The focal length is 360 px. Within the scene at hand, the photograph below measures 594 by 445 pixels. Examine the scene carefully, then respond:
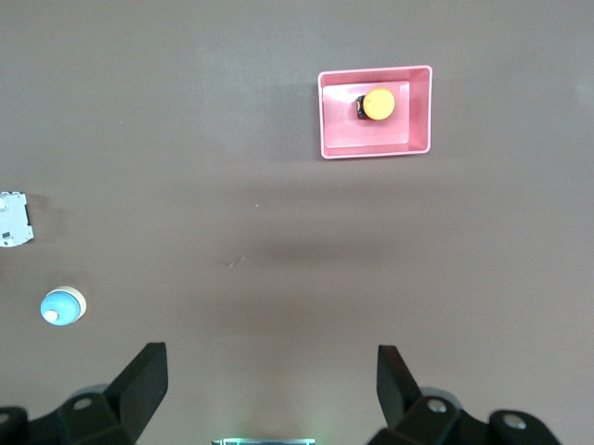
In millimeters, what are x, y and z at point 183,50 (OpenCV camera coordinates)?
(-166, -249, 511)

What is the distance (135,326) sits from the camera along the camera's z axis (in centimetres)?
62.7

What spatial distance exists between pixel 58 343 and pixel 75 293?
0.382 ft

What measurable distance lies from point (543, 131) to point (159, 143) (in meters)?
0.581

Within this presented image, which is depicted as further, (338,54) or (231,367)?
(231,367)

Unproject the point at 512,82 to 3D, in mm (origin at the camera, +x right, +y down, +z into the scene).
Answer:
(311, -207, 518)

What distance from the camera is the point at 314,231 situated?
579mm

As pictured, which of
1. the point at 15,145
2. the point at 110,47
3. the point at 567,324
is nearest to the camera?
the point at 110,47

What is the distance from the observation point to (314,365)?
2.108 ft

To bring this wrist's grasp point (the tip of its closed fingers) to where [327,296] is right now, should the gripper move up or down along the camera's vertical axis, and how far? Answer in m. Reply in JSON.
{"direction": "down", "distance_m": 0.063}

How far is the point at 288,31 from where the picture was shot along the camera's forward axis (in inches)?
19.85

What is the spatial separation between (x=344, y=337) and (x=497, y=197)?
1.121 feet

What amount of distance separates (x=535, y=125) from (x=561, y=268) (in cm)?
24.3

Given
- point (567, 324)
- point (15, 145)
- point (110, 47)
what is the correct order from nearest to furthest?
point (110, 47), point (15, 145), point (567, 324)

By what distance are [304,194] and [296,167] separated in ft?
0.144

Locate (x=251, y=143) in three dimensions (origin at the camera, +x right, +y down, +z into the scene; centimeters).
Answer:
(-7.3, -12.2, 54.4)

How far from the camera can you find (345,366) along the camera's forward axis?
642 mm

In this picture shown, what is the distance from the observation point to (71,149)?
0.549 metres

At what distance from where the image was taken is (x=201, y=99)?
52.9cm

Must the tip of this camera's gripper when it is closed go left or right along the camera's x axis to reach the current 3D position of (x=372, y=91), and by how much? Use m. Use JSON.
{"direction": "right", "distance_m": 0.102}

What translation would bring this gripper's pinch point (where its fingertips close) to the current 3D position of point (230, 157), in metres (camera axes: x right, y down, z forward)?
(-0.094, -0.162, 0.386)

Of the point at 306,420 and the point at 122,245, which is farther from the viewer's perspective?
the point at 306,420

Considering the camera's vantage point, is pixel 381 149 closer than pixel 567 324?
Yes

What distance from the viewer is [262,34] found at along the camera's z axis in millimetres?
506

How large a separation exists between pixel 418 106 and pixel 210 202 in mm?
340

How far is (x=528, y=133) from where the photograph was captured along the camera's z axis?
1.761 feet

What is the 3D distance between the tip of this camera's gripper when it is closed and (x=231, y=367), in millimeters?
533
